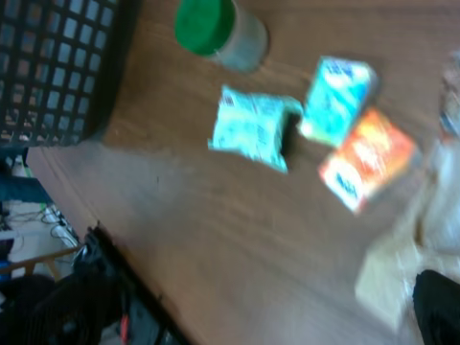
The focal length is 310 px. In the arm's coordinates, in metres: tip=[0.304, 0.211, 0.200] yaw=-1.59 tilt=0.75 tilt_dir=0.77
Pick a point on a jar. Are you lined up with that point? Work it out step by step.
Jar: pixel (221, 33)
Going straight down, the gripper lands at: (400, 226)
Gap right in the picture: about -0.145 m
Gap up in the picture: about 0.184 m
Picture right, in the arm's axes = (cos(yaw), sin(yaw)) = (cos(-1.59), sin(-1.59)) = (-0.019, -1.000)
Picture up, in the arm's axes = (-sin(yaw), cos(yaw)) = (1.000, -0.019)
Move = gap right * picture right + gap up * picture up = -0.145 * (-0.019, -1.000) + 0.184 * (1.000, -0.019) = (0.187, 0.142) m
New position = tip + move = (0.304, 0.211) + (0.187, 0.142) = (0.491, 0.353) m
Distance to move = sqrt(0.187^2 + 0.142^2) = 0.235 m
Lined up (within 0.02 m)? 0.235 >= 0.02, so no
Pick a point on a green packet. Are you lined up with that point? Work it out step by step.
Green packet: pixel (253, 113)
Going straight down, the gripper lands at: (400, 226)
Gap right in the picture: about -0.138 m
Gap up in the picture: about 0.112 m
Picture right, in the arm's axes = (cos(yaw), sin(yaw)) = (cos(-1.59), sin(-1.59)) = (-0.019, -1.000)
Picture up, in the arm's axes = (-sin(yaw), cos(yaw)) = (1.000, -0.019)
Move = gap right * picture right + gap up * picture up = -0.138 * (-0.019, -1.000) + 0.112 * (1.000, -0.019) = (0.115, 0.136) m
New position = tip + move = (0.304, 0.211) + (0.115, 0.136) = (0.419, 0.347) m
Distance to move = sqrt(0.115^2 + 0.136^2) = 0.178 m
Lined up (within 0.02 m)? 0.178 >= 0.02, so no
